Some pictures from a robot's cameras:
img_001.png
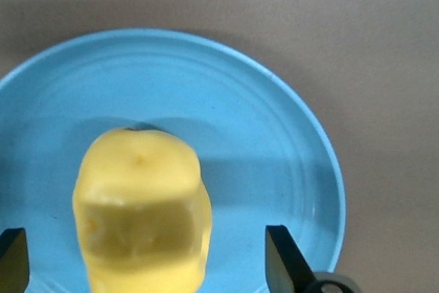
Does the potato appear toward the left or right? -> left
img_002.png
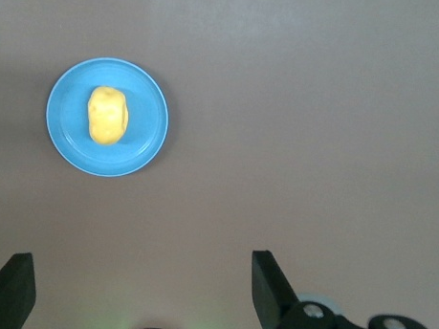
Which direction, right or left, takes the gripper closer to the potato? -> left
